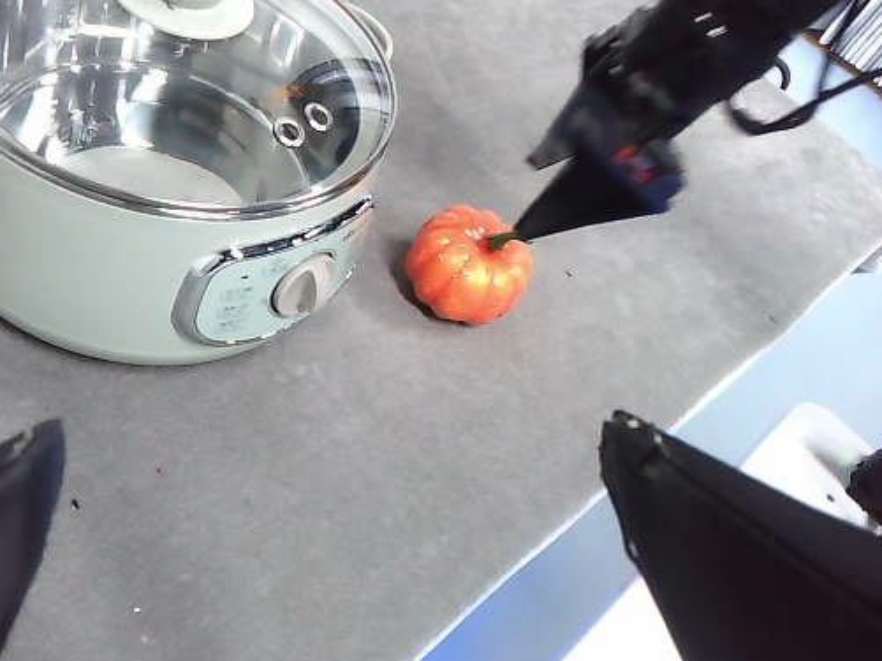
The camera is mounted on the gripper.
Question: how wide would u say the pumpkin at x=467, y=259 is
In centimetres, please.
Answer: 7.8 cm.

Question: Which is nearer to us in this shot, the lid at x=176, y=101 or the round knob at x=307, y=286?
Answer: The round knob.

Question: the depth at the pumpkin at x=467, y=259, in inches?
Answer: 20.0 in.

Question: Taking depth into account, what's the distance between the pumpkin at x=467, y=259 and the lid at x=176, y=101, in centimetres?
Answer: 21.2 cm.

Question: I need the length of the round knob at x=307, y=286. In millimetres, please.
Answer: 39 mm.

